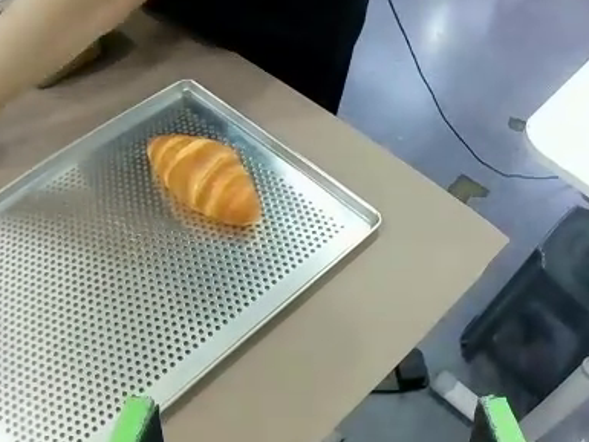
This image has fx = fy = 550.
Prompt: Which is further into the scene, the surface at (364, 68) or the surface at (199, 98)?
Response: The surface at (364, 68)

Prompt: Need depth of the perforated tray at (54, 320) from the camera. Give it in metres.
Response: 0.45 m

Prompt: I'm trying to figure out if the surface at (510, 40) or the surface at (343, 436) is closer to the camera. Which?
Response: The surface at (343, 436)

